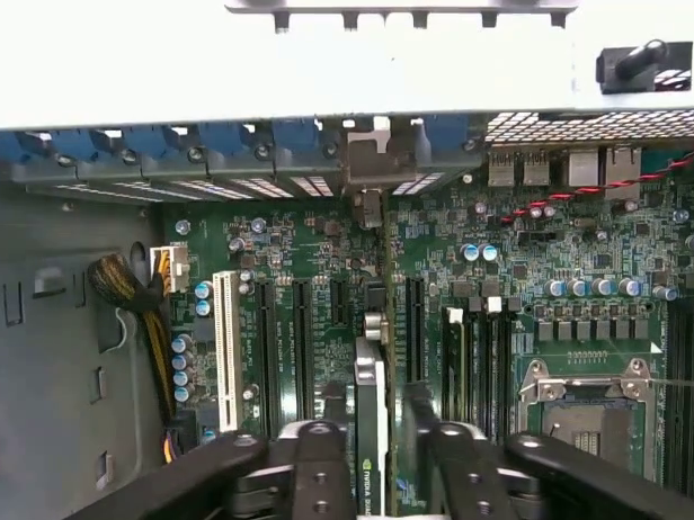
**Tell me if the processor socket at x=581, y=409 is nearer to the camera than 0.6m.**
Yes.

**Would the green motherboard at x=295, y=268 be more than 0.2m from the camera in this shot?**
Yes.

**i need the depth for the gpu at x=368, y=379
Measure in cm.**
It's roughly 17.8cm from the lens.

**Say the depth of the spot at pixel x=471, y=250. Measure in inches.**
The spot at pixel x=471, y=250 sits about 9.4in away.

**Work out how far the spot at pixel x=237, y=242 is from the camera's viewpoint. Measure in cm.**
The spot at pixel x=237, y=242 sits about 24.1cm away.

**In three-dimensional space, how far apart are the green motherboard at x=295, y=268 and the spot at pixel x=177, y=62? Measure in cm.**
16.3cm

